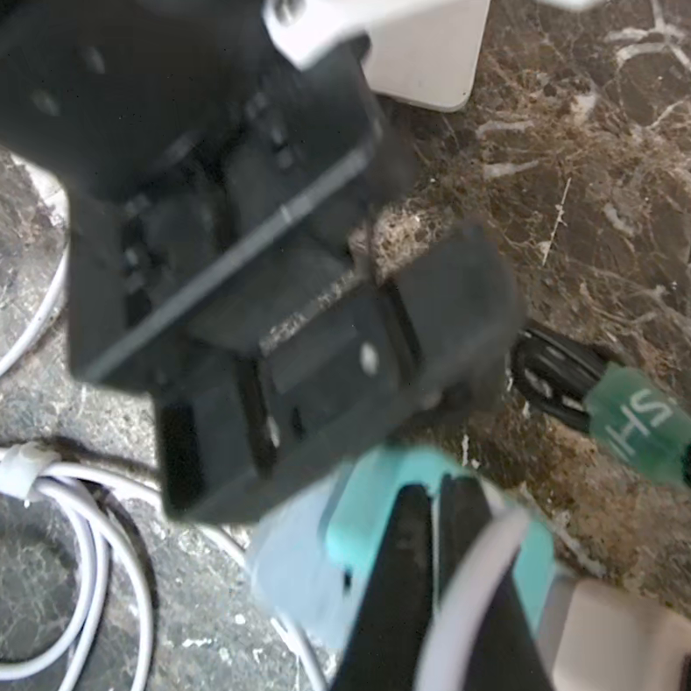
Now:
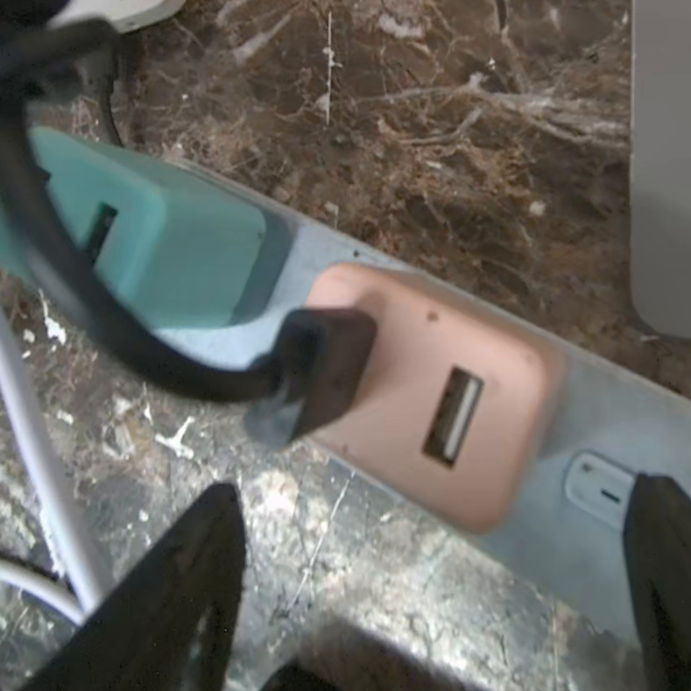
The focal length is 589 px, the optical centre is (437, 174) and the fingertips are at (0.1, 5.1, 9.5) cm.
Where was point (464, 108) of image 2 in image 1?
[645, 306]
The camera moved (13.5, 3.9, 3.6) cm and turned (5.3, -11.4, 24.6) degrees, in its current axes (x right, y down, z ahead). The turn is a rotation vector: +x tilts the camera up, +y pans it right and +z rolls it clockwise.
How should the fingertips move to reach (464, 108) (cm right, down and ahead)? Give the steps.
Same point in image 1: (645, 306)
Lens distortion: small
Without the rotation = (645, 306) rotated by (-5.3, 11.4, -24.6) degrees = (846, 241)
Parallax in x = 846 - 464 = 382 px
Pixels from centre = 846 - 437 = 409 px
Depth = (focal length * move right - pixels from centre * move ahead) / parallax = (589 * 13.5 - 409 * 3.6) / 382 = (7951.5 - 1472.4) / 382 = 6479.1 / 382 = 17.0 cm
Right of the camera = (x - centre x) * depth / focal length = (464 - 437) * 17.0 / 589 = 0.8 cm
Down from the camera = (y - centre y) * depth / focal length = (108 - 174) * 17.0 / 589 = -1.9 cm
From the fingertips = (right, down, depth) - fingertips = (0.8, -1.9, 17.0) - (0.1, 5.1, 9.5) = (0.7, -7.0, 7.5) cm
If I closed now, would that point be between the fingertips? no
